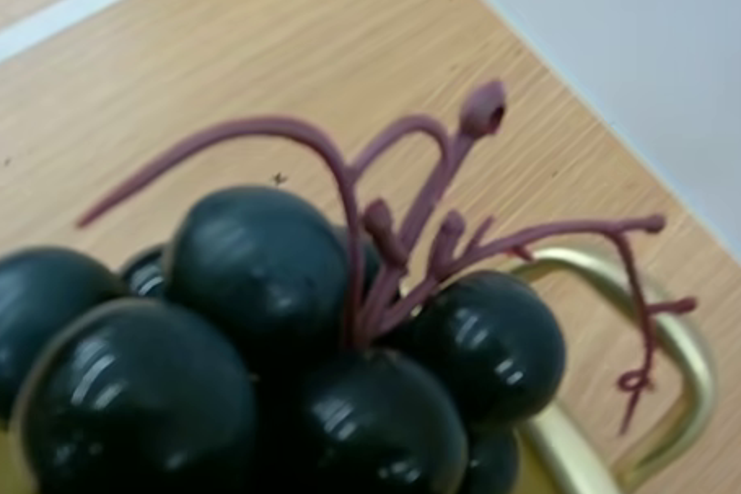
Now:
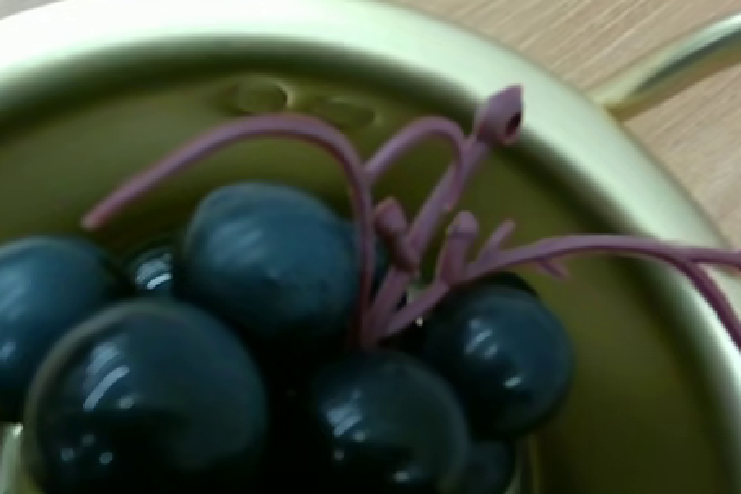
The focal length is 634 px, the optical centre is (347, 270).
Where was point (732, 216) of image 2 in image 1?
[614, 347]
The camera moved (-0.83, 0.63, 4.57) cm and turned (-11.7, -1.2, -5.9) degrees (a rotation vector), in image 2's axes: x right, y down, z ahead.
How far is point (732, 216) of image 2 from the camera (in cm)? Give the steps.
In image 1: (614, 347)
Lens distortion: small
Without the rotation = (614, 347) rotated by (11.7, 1.2, 5.9) degrees = (625, 245)
Parallax in x = 625 − 732 = -107 px
Pixels from centre = 625 − 347 = 278 px
Depth = (focal length × move right − pixels from centre × move ahead) ÷ parallax = (634 × (-0.83) − 278 × 4.57) ÷ (-107) = (-526.22 − 1270.46) ÷ (-107) = -1796.68 ÷ (-107) = 16.8 cm
